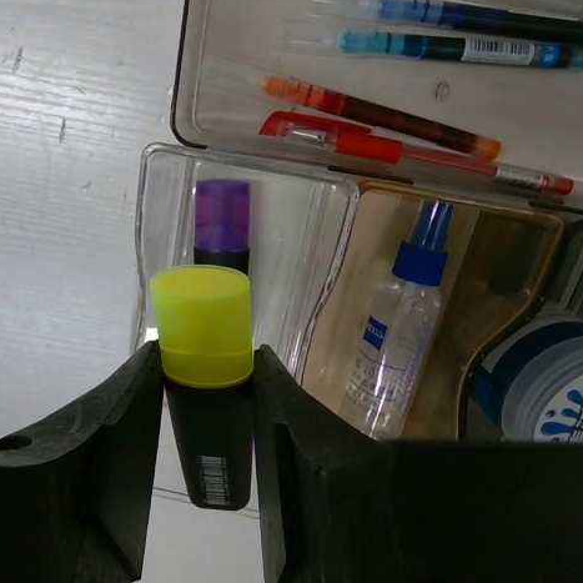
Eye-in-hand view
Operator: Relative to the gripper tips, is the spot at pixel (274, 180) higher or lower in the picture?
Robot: higher
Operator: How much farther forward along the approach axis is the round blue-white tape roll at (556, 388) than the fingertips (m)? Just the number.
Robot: 0.014
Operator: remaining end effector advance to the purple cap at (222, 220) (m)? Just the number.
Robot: 0.090
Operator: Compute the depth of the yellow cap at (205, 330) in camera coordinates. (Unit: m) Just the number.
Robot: 0.129
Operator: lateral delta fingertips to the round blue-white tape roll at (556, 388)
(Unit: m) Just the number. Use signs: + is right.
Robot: 0.136
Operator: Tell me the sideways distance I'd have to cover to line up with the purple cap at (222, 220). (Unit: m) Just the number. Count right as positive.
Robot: 0.003
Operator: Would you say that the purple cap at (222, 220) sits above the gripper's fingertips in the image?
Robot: yes
